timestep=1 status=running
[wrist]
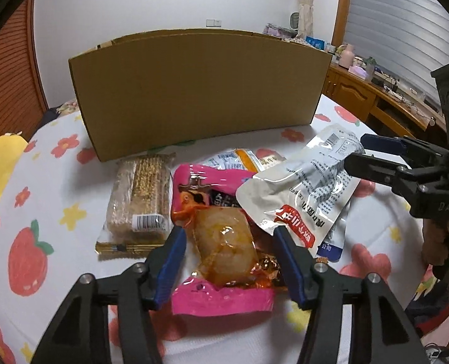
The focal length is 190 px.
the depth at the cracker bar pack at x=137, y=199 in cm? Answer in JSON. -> {"answer_cm": 13.0}
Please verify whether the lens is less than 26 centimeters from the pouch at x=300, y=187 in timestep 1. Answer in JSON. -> {"answer": true}
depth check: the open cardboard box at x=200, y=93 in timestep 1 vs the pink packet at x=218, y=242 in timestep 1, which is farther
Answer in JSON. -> {"answer": "open cardboard box"}
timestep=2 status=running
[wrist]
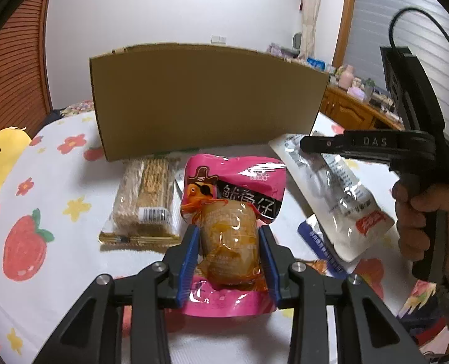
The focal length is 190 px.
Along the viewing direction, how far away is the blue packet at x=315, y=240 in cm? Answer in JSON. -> {"answer_cm": 14.5}
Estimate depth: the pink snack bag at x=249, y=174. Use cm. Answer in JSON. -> {"answer_cm": 13.0}
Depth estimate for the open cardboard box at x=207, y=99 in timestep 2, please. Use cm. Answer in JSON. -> {"answer_cm": 19.0}
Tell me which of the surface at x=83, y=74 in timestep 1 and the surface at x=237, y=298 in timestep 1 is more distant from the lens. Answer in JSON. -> {"answer": "surface at x=83, y=74 in timestep 1"}
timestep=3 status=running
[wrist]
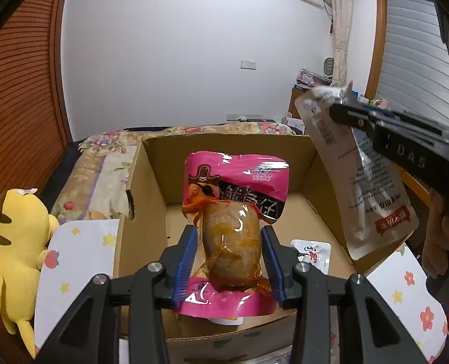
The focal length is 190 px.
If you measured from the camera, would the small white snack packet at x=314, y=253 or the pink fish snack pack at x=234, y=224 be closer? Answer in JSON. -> {"answer": "pink fish snack pack"}
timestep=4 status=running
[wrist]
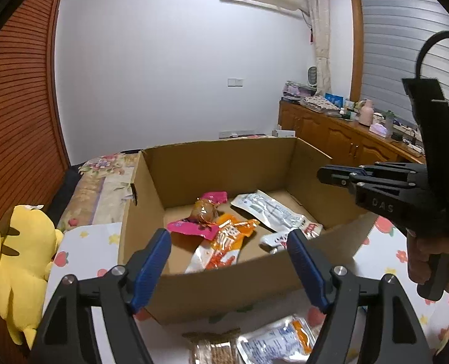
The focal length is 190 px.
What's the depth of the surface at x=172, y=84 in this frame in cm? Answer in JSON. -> {"answer_cm": 166.1}
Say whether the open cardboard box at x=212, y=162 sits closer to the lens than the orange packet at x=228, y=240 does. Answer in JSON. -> {"answer": false}
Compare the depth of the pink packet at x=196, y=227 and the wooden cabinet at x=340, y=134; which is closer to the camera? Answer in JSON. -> {"answer": "pink packet"}
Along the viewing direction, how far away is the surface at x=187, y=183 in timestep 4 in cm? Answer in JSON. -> {"answer_cm": 34.1}
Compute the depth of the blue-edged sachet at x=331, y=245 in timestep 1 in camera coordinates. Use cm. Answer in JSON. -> {"answer_cm": 13.1}
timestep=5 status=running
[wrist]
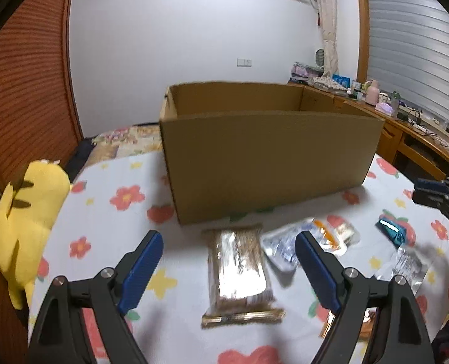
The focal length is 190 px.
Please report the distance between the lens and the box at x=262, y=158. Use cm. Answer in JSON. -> {"answer_cm": 17.9}
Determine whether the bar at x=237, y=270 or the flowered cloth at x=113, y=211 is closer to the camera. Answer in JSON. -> {"answer": "bar"}
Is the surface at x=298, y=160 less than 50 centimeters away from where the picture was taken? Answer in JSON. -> {"answer": true}
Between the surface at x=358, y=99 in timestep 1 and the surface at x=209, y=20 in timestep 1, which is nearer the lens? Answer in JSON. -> {"answer": "surface at x=358, y=99 in timestep 1"}
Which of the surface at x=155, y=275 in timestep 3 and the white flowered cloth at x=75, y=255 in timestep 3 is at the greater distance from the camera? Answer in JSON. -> {"answer": "white flowered cloth at x=75, y=255 in timestep 3"}
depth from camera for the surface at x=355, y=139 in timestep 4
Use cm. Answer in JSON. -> {"answer_cm": 120.0}
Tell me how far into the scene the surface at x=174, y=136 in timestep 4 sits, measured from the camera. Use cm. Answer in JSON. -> {"answer_cm": 195.8}
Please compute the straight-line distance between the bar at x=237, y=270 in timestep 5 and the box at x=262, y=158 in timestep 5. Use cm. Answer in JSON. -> {"answer_cm": 10.4}
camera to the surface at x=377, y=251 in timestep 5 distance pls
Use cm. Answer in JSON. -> {"answer_cm": 16.3}
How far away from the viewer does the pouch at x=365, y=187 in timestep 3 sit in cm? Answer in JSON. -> {"answer_cm": 12.8}
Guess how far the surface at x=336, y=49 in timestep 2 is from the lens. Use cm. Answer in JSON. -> {"answer_cm": 134.2}
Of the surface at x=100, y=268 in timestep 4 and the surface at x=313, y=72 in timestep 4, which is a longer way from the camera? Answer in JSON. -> {"answer": "surface at x=313, y=72 in timestep 4"}
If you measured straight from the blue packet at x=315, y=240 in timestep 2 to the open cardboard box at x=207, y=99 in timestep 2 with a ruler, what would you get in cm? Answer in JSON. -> {"answer_cm": 17.4}
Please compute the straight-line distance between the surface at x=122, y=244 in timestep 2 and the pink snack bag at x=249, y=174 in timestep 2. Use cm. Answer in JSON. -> {"answer_cm": 10.9}
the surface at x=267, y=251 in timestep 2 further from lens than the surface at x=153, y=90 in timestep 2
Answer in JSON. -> {"answer": false}
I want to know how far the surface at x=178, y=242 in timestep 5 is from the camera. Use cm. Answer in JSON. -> {"answer_cm": 18.9}
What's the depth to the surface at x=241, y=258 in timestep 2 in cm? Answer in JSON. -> {"answer_cm": 9.2}
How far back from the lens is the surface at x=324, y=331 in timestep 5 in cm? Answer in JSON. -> {"answer_cm": 10.5}
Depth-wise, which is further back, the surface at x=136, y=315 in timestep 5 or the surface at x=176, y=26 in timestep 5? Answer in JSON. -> {"answer": "surface at x=176, y=26 in timestep 5"}
